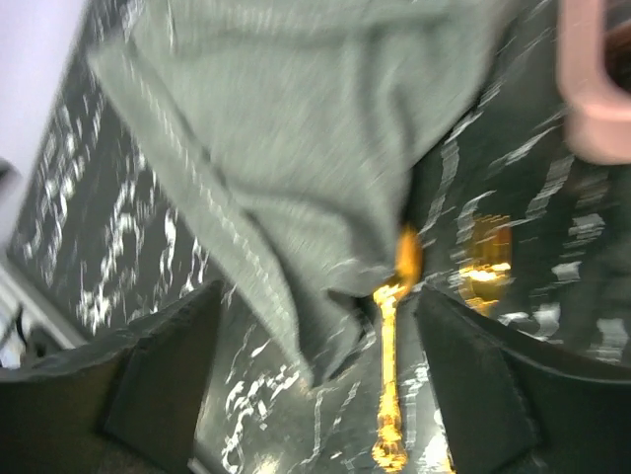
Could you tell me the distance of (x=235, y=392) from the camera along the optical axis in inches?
15.31

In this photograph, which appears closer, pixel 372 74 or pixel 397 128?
pixel 397 128

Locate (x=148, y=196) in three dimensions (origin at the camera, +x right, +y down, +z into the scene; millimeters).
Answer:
(-207, -55, 464)

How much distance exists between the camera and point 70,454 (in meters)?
0.06

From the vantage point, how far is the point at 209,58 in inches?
16.94

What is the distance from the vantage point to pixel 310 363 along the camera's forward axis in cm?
35.2

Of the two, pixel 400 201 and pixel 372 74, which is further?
pixel 372 74

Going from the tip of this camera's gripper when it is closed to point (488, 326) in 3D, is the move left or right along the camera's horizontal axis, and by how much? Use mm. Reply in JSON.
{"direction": "right", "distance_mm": 45}

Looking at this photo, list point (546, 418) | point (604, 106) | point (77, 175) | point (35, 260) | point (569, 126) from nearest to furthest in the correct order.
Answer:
point (546, 418) < point (604, 106) < point (569, 126) < point (77, 175) < point (35, 260)

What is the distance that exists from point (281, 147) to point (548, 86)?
0.23 metres

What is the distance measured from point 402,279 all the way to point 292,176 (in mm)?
147

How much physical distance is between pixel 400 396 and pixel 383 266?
4.45 inches

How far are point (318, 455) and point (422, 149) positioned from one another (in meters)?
0.28

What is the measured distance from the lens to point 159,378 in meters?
0.09

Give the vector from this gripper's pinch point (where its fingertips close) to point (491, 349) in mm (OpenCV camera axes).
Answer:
(40, 4, -65)

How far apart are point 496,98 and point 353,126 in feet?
0.38

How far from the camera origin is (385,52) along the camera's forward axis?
336 millimetres

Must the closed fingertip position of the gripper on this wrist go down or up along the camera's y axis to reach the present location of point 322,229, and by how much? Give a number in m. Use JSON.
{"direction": "up", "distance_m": 0.029}

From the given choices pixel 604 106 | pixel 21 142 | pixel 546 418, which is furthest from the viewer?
pixel 21 142

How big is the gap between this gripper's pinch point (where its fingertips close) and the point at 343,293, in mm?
166

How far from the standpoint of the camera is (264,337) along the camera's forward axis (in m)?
0.38

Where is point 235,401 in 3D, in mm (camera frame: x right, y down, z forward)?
(-85, 161, 388)

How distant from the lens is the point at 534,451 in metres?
0.07

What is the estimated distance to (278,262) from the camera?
37.0cm

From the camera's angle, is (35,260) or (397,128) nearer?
(397,128)

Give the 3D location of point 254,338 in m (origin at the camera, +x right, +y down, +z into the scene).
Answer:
(-0.064, 0.096, 0.382)

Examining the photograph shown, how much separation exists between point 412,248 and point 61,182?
20.36 inches
